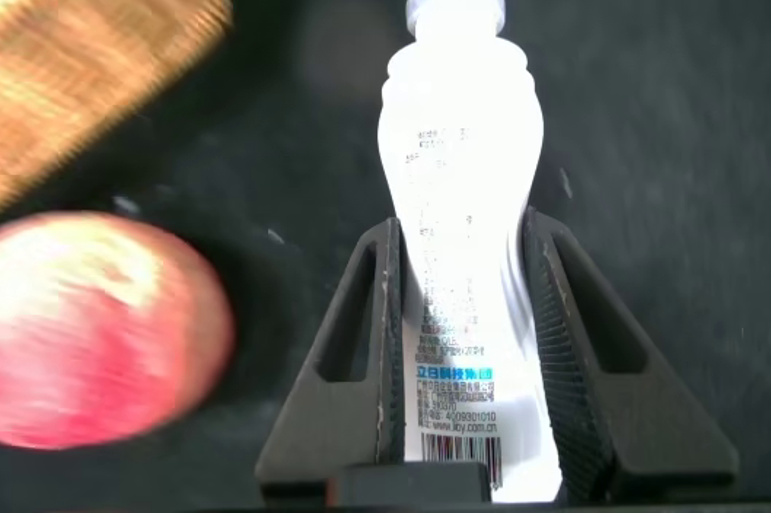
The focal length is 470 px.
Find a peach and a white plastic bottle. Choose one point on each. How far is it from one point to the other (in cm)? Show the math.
Peach: at (91, 331), depth ≈ 11.4 cm
White plastic bottle: at (458, 207), depth ≈ 10.8 cm
Offset in the image plane ≈ 9.4 cm
Depth offset = 11.4 - 10.8 = 0.6 cm
Total distance = √(offset in the image plane² + depth offset²) = √(9.4² + 0.6²) = 9.4 cm
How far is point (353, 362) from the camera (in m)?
0.088
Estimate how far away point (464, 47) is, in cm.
11.0
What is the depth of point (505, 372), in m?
0.107
